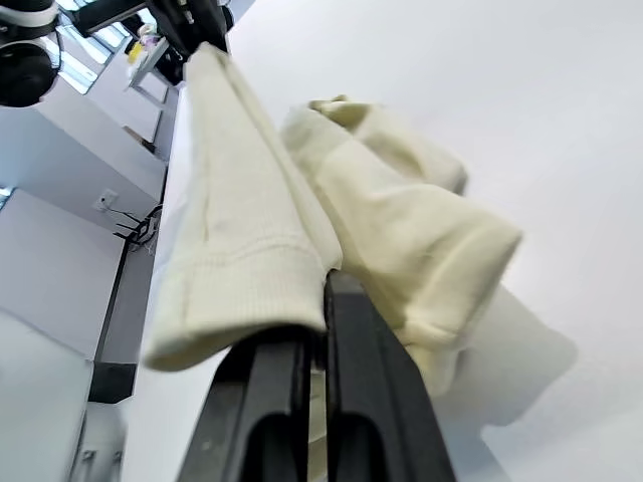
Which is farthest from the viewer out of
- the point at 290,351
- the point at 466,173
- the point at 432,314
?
the point at 466,173

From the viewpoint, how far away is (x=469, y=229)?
0.090 m

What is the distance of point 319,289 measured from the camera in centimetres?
7.3

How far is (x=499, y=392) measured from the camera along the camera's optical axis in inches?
4.55

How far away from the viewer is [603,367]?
0.327 feet

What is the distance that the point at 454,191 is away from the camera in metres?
0.163

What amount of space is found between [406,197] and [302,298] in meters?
0.062

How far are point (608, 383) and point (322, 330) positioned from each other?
0.334 ft

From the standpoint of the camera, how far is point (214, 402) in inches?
2.20

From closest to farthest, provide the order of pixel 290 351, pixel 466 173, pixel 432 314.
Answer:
pixel 290 351 < pixel 432 314 < pixel 466 173

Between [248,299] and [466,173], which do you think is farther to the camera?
[466,173]

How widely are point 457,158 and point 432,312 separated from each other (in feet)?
0.375

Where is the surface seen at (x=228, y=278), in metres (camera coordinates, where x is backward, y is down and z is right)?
(-0.066, 0.004, -0.020)

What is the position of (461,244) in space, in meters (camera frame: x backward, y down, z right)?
(-0.089, -0.004, 0.041)

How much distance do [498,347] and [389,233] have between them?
0.215ft

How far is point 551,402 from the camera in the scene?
4.14 inches

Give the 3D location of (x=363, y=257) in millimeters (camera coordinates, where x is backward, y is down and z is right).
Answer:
(-109, -1, 15)

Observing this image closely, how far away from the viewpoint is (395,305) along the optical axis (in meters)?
0.101

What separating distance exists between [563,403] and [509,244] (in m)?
0.063

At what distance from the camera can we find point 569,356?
106mm

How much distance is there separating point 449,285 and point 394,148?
0.111 meters

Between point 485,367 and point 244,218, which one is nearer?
point 244,218

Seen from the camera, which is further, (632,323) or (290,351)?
(632,323)
